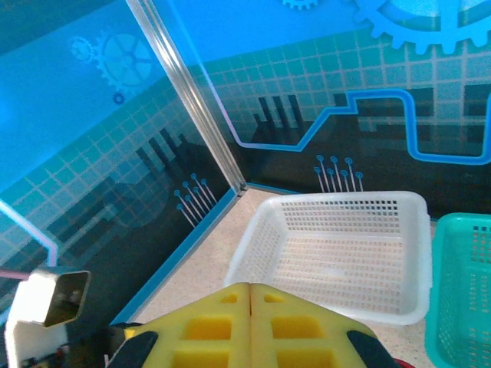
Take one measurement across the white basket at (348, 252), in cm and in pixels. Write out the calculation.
Real size ≈ 35.5 cm
Edges: (232, 258), (430, 258)
Apparent size = 430 − 232 = 198 px
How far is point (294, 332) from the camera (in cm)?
7.3
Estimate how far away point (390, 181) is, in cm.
65.0
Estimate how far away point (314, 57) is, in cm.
55.9
